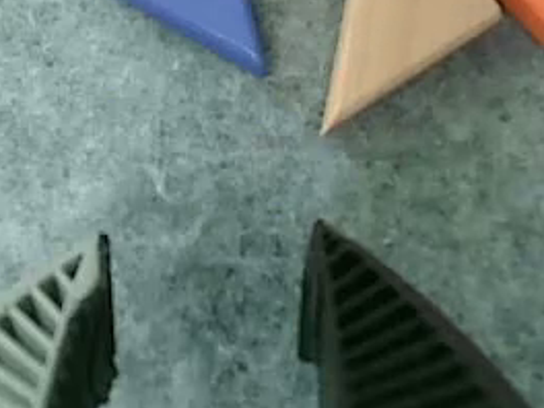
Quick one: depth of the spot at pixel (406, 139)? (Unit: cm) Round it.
Roughly 16cm.

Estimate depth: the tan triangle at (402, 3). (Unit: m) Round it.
Maybe 0.14m.

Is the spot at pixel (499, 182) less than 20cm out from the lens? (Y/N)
Y

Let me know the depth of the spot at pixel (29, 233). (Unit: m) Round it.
Roughly 0.15m from the viewpoint.

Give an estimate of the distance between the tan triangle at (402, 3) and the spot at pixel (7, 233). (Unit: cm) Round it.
It's about 7cm.

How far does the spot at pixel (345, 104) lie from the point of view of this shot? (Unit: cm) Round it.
That's 15cm.

